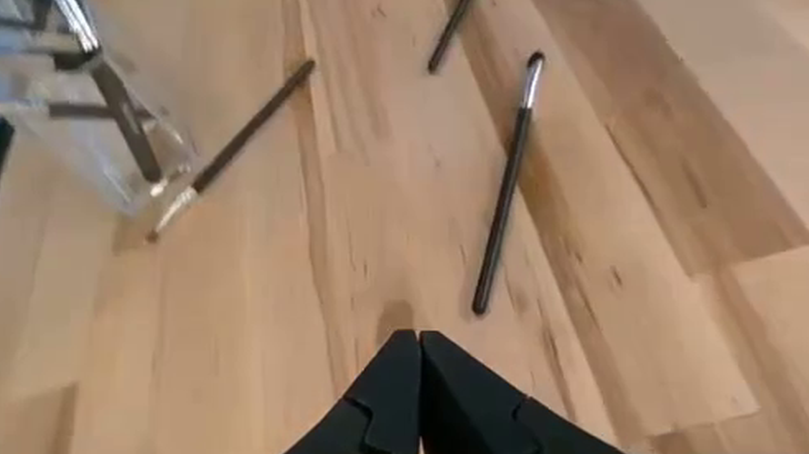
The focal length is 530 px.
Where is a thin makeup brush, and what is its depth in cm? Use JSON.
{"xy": [187, 198], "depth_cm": 29.1}
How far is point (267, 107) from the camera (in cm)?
30.7
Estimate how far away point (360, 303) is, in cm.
22.7
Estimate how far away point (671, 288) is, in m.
0.19
